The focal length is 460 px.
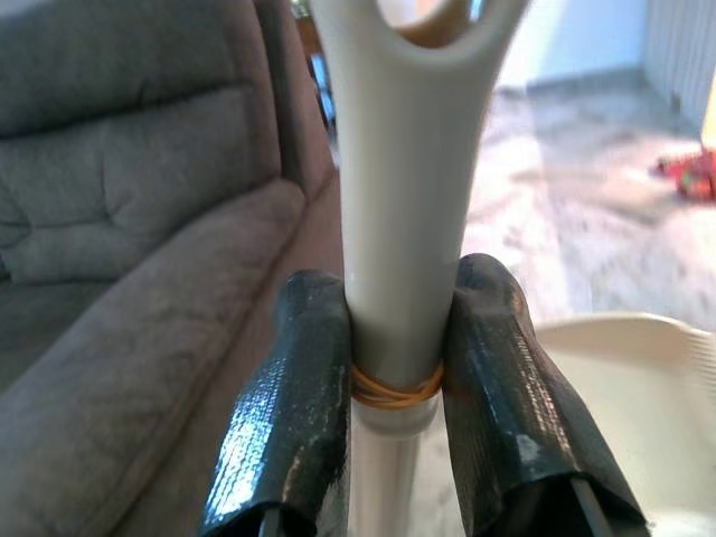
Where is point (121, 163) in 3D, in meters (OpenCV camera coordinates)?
(-0.450, -0.194, 0.854)

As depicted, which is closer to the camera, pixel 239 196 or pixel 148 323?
pixel 148 323

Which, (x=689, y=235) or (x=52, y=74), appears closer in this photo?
(x=52, y=74)

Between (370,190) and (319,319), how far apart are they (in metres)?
0.023

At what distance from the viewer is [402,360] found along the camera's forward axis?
0.085 metres

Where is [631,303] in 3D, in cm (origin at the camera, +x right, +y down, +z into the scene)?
(65.9, 8.9, 110.6)

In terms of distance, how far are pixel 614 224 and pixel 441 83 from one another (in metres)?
1.528

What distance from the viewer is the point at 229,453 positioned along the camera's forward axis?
5.9 centimetres

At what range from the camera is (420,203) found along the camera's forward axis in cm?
6.6

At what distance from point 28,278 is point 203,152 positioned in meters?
0.504

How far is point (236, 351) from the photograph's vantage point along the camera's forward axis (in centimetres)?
58.9

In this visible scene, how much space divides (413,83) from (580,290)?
1.259 metres

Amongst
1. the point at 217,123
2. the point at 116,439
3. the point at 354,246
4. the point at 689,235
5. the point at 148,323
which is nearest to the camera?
the point at 354,246

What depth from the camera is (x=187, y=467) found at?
0.484m

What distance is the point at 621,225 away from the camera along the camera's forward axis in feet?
4.516

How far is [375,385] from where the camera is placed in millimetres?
89

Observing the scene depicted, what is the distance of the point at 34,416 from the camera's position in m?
0.439

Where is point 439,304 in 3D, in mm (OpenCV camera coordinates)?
(13, 7, 79)

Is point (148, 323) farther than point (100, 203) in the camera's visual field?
No

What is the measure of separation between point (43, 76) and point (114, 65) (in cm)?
15.0

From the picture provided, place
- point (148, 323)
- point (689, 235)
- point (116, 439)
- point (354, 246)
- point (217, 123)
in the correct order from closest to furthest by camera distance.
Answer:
point (354, 246), point (116, 439), point (148, 323), point (217, 123), point (689, 235)

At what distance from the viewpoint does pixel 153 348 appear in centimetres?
50.5

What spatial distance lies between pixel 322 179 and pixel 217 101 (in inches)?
10.33
